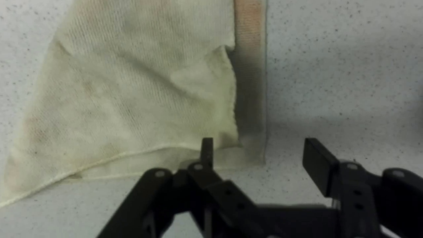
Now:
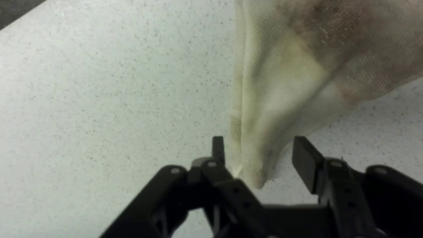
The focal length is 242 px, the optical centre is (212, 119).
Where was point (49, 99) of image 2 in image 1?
out of view
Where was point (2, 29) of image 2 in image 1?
out of view
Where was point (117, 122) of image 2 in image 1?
out of view
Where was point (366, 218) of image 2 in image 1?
on the gripper
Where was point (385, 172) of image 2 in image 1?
on the gripper
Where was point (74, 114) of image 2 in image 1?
out of view
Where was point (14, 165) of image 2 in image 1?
out of view
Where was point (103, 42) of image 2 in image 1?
out of view
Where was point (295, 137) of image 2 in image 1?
on the gripper
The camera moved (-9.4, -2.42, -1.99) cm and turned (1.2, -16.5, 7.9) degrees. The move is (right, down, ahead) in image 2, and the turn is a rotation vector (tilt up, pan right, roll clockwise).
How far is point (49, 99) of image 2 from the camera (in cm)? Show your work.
Same point in image 1: out of view, so can't triangulate
Depth ≈ 28.1 cm
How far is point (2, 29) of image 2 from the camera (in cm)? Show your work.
Same point in image 1: out of view, so can't triangulate
Depth ≈ 25.4 cm
